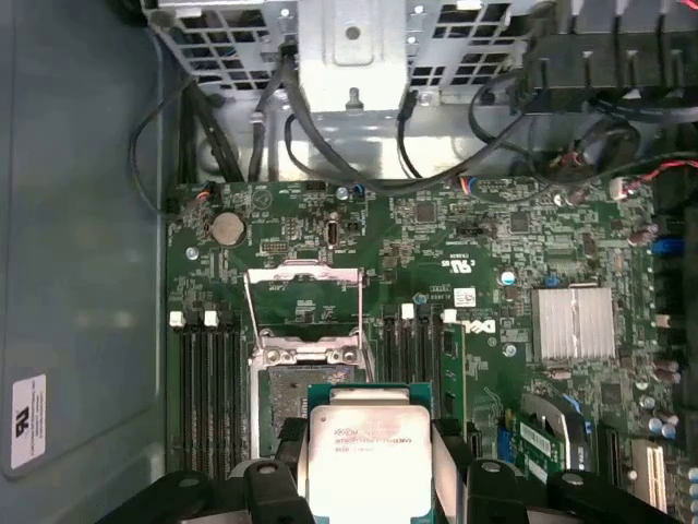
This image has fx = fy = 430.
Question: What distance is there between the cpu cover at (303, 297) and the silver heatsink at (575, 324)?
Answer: Roughly 0.163 m

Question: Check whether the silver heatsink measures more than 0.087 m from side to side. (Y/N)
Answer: N

